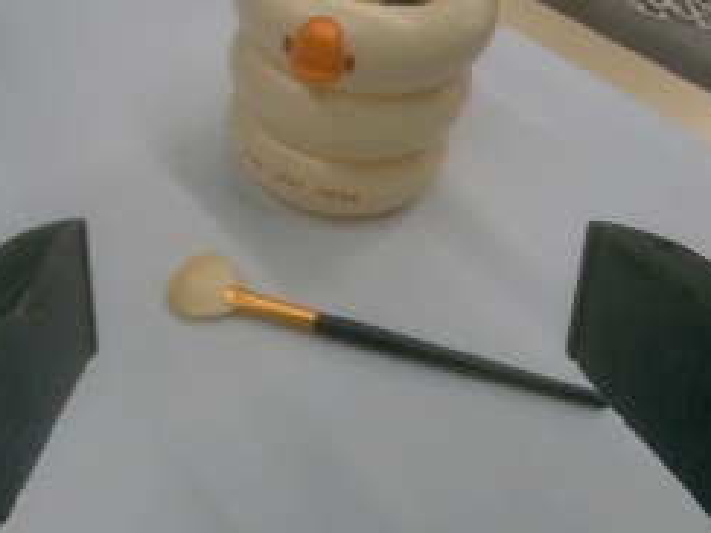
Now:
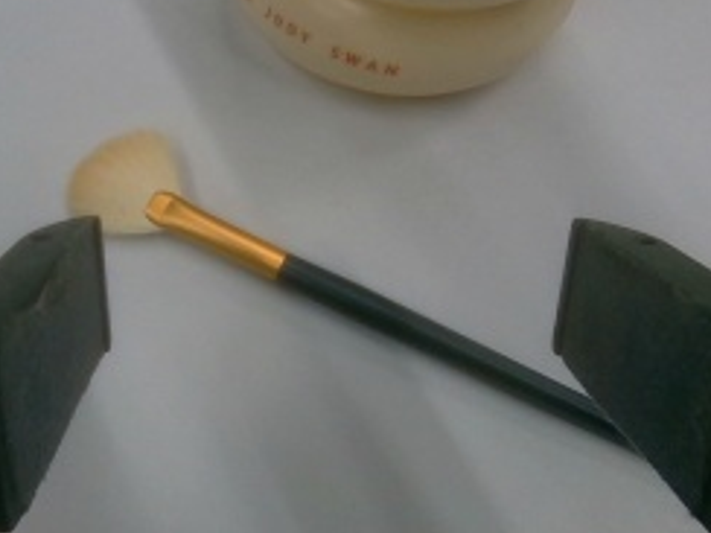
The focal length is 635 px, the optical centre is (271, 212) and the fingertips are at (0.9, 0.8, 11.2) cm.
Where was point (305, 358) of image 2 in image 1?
[342, 374]
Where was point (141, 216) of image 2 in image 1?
[219, 303]
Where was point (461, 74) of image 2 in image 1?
[394, 196]
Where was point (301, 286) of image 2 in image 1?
[334, 332]
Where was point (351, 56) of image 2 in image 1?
[329, 192]
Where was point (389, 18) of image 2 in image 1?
[345, 168]
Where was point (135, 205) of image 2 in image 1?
[215, 297]
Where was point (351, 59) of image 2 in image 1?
[330, 194]
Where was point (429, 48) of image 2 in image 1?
[374, 182]
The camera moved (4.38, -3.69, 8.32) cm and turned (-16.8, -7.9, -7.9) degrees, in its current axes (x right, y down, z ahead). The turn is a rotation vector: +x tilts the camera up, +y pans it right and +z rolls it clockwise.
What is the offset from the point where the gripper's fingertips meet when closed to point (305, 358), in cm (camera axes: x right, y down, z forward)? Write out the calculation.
Same point in image 1: (342, 374)
Lens distortion: small
Without the rotation = (342, 374) rotated by (16.8, 7.9, 7.9) degrees = (419, 200)
Disparity in y = 200 - 358 = -158 px
Pixels from centre = 200 - 212 = -12 px
Depth = (focal length × move down - pixels from centre × move ahead) / disparity = (635 × (-3.69) - (-12) × 8.32) / (-158) = (-2343.15 - (-99.84)) / (-158) = -2243.31 / (-158) = 14.2 cm
Right of the camera = (x - centre x) × depth / focal length = (305 - 271) × 14.2 / 635 = 0.8 cm
Down from the camera = (y - centre y) × depth / focal length = (358 - 212) × 14.2 / 635 = 3.3 cm
From the fingertips = (right, down, depth) - fingertips = (0.8, 3.3, 14.2) - (0.9, 0.8, 11.2) = (-0.1, 2.5, 3.0) cm
Would closing now pinch that exact spot? no
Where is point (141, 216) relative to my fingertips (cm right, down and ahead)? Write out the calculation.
Same point in image 1: (219, 303)
Lens distortion: small
Without the rotation = (219, 303) rotated by (16.8, 7.9, 7.9) degrees = (308, 114)
Disparity in x = 308 - 141 = 167 px
Pixels from centre = 308 - 271 = 37 px
Depth = (focal length × move right - pixels from centre × move ahead) / disparity = (635 × 4.38 - 37 × 8.32) / 167 = (2781.3 - 307.84) / 167 = 2473.46 / 167 = 14.8 cm
Right of the camera = (x - centre x) × depth / focal length = (141 - 271) × 14.8 / 635 = -3.0 cm
Down from the camera = (y - centre y) × depth / focal length = (216 - 212) × 14.8 / 635 = 0.1 cm
From the fingertips = (right, down, depth) - fingertips = (-3.0, 0.1, 14.8) - (0.9, 0.8, 11.2) = (-3.9, -0.7, 3.6) cm
Would closing now pinch that exact spot? no
